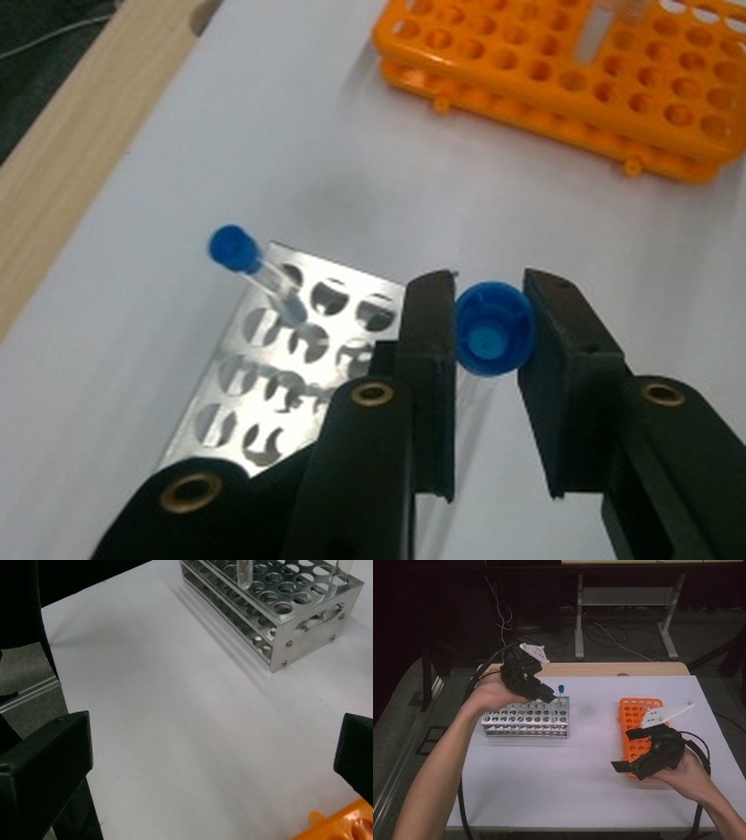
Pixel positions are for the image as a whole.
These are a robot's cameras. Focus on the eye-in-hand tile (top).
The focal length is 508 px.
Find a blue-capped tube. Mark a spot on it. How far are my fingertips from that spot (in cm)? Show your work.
Where the fingertips would meet: pixel (483, 313), depth ≈ 11.4 cm
Blue-capped tube: pixel (495, 327), depth ≈ 9.9 cm
Ahead = object depth − fingertip depth = 9.9 − 11.4 = -1.5 cm
Right of the fingertips ≈ 0.1 cm
Down from the fingertips ≈ 0.2 cm
Straight-line distance = √(ahead² + right² + down²) = √((-1.5)² + 0.1² + 0.2²) = 1.5 cm
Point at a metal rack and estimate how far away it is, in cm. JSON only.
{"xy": [285, 377], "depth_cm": 22.4}
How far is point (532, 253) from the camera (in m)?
0.33
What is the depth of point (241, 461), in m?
0.21
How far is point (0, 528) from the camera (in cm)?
26.9
